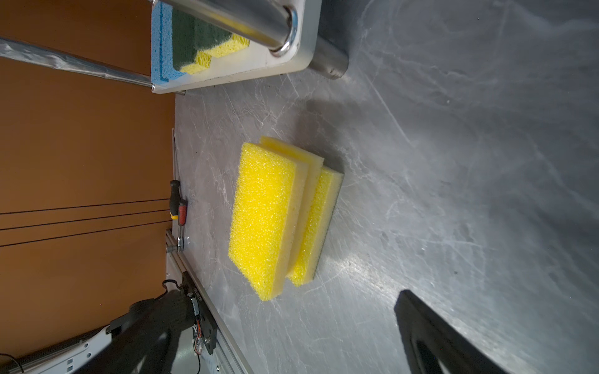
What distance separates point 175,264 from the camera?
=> Estimated at 62.8 centimetres.
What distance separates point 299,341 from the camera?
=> Estimated at 24.1 centimetres.
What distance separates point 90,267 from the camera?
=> Estimated at 59.7 centimetres.
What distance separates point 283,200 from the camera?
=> Estimated at 15.5 centimetres.
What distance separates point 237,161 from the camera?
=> Estimated at 33.4 centimetres.
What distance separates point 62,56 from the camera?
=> Estimated at 37.0 centimetres.
